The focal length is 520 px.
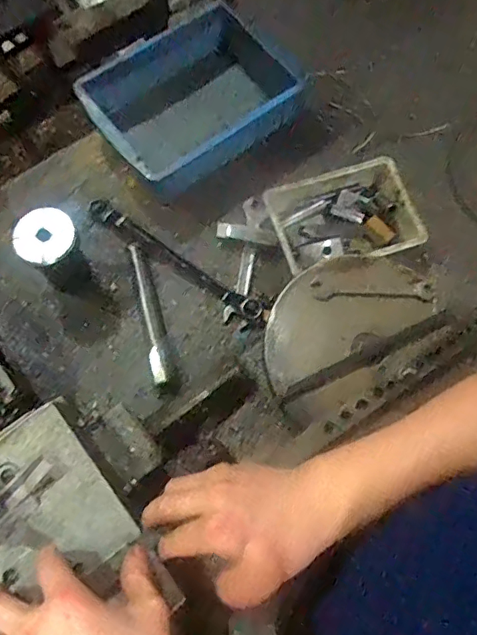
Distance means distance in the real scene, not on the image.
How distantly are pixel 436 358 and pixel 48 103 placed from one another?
66.7 cm

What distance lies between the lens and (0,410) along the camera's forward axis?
0.429m

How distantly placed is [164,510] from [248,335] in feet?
0.982

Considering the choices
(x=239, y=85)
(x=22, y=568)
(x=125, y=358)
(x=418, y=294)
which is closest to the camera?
(x=22, y=568)

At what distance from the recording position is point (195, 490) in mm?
343

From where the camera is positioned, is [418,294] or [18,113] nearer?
[418,294]

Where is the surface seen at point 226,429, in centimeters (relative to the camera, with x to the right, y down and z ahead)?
(-1.1, 10.8, 49.5)

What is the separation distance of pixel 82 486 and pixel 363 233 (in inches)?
17.71

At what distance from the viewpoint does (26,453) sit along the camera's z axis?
0.390m

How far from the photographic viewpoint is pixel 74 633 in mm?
281

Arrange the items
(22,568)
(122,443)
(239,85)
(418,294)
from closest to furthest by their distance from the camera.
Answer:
(22,568), (122,443), (418,294), (239,85)

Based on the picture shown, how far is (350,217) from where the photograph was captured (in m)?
0.653

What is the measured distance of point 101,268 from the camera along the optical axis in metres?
0.644

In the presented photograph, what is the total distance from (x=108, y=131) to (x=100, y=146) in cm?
6.7

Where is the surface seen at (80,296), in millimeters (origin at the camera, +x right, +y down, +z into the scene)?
(-196, -26, 636)

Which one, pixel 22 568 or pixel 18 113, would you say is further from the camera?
pixel 18 113

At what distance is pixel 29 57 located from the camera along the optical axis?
2.403 feet

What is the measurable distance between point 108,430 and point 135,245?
0.273 meters

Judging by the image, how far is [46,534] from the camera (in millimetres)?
374

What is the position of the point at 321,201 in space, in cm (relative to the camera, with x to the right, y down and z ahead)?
(10.5, -14.7, 65.0)

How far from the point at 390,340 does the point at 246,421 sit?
0.512 feet

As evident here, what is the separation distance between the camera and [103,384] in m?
0.607

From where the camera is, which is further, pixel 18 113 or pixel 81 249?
pixel 18 113
